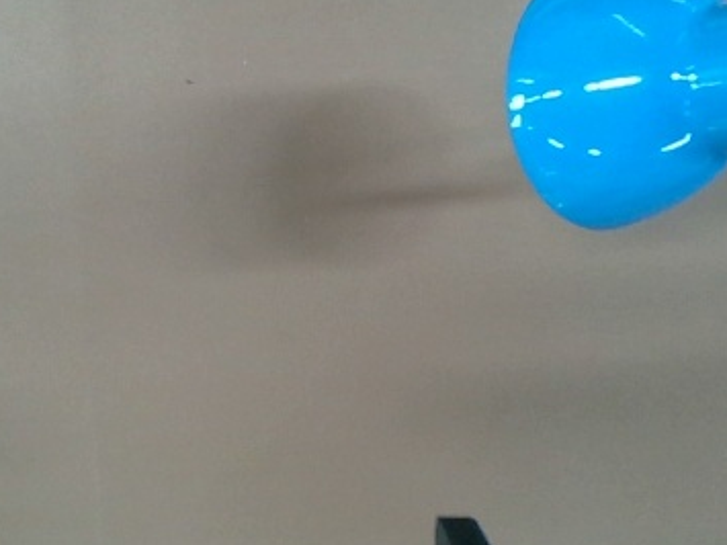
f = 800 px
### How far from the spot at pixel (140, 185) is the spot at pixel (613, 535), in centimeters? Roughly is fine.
45 centimeters.

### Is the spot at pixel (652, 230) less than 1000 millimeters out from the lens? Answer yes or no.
Yes.

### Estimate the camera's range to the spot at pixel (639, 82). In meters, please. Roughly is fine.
0.32 meters.

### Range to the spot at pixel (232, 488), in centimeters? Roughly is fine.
61 centimeters.

